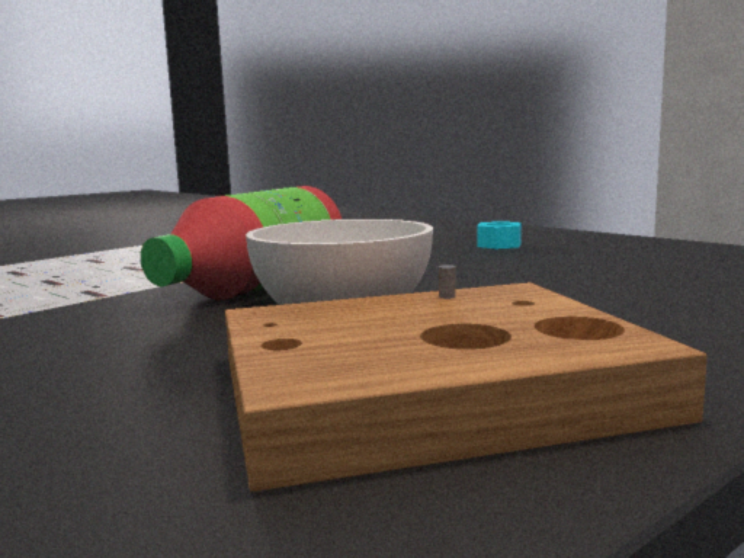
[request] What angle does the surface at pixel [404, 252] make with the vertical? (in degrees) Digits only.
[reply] 6
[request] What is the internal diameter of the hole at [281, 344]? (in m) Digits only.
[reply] 0.016
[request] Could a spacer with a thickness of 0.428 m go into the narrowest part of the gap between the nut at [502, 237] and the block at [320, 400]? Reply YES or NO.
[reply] NO
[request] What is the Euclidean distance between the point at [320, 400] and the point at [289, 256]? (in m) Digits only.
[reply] 0.153
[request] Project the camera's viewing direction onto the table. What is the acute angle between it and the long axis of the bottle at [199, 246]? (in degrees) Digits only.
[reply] 30
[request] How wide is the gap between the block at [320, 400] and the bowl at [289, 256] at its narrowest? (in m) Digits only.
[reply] 0.016
